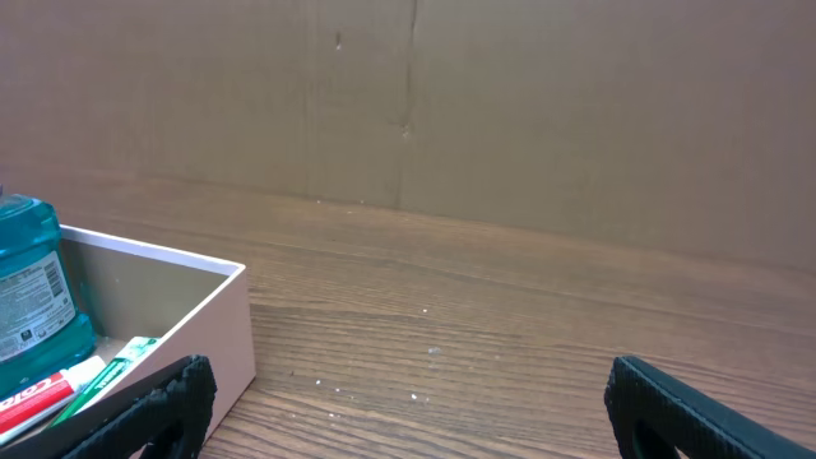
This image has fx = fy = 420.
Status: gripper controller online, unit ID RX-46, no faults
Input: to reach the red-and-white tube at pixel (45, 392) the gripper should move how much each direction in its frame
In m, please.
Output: 0.237 m left, 0.139 m down, 0.127 m forward
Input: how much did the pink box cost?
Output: can't tell from the photo
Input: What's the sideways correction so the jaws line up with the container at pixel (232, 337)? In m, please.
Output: 0.117 m left
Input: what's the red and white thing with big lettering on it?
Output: looks like a toothpaste tube
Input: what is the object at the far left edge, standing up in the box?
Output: a bottle of blue-green liquid, likely mouthwash
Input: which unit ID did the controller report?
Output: RX-46
